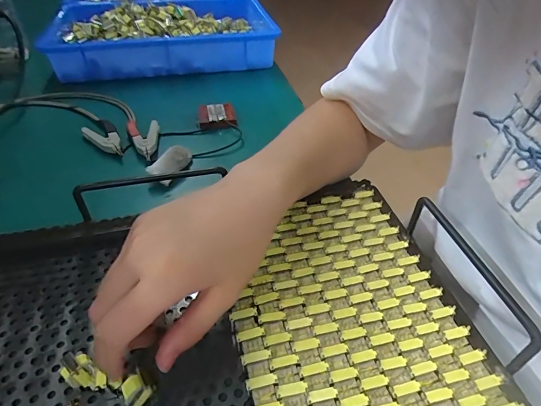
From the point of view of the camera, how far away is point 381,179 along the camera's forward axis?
60.6 centimetres

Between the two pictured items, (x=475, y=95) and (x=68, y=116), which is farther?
(x=68, y=116)

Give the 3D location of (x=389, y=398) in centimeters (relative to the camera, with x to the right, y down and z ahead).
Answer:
(7.2, 11.9, 22.6)

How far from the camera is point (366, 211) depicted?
1.137 ft

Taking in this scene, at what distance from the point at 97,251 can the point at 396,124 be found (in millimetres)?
291

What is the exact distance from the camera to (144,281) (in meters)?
0.202

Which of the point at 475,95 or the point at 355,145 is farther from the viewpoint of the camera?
the point at 355,145

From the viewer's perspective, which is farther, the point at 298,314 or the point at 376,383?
the point at 298,314

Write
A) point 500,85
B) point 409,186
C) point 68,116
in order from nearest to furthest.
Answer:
1. point 500,85
2. point 68,116
3. point 409,186

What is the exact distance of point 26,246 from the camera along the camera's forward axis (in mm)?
316

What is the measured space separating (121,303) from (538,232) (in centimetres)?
26.7

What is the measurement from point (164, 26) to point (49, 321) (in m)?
0.558

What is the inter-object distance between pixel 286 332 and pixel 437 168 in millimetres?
447

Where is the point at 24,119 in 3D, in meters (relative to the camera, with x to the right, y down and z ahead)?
(-0.340, -0.116, 0.514)

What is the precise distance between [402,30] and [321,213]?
167mm

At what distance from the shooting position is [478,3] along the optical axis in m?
0.240

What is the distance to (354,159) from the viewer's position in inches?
14.86

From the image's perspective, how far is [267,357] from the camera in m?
0.244

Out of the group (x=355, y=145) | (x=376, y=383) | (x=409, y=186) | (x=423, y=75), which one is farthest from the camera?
(x=409, y=186)

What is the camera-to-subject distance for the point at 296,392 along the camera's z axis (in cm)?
22.8

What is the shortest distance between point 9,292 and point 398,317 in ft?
0.983

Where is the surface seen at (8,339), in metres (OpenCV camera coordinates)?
(-0.187, 0.097, 0.265)

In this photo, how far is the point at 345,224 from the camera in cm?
33.4
